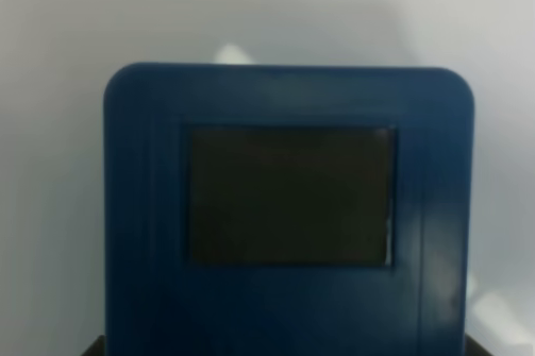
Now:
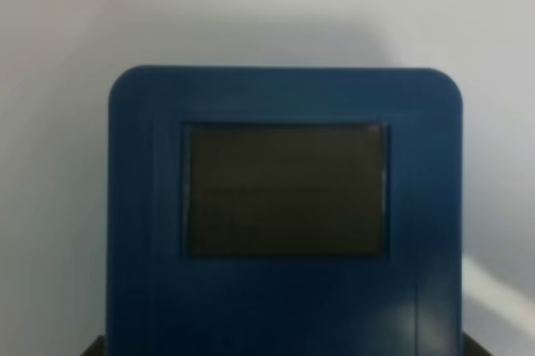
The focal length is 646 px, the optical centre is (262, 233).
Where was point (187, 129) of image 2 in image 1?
moved
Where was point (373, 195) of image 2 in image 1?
moved
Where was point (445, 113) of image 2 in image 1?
moved
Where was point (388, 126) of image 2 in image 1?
moved
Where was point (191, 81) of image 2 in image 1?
moved
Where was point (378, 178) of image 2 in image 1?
moved
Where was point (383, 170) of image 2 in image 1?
moved
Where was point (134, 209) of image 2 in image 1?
moved
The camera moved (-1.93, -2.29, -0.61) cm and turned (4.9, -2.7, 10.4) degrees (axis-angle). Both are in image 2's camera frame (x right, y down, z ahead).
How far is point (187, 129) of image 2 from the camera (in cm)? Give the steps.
Match in image 1: it moved, so can't triangulate
Depth ≈ 9.9 cm
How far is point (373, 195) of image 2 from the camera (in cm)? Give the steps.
Match in image 1: it moved, so can't triangulate
Depth ≈ 10.0 cm
